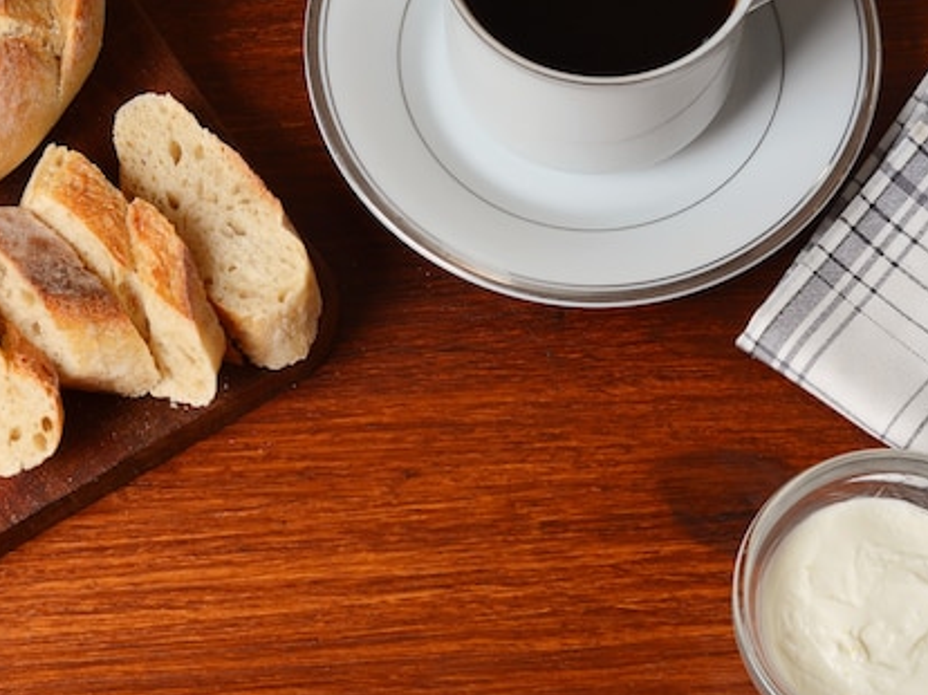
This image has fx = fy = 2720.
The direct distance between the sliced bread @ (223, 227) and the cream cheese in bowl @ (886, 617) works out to 20.3 cm.
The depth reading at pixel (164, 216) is 73.5 cm.
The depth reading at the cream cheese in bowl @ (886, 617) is 70.2 cm.
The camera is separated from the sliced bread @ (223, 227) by 73.4 cm.
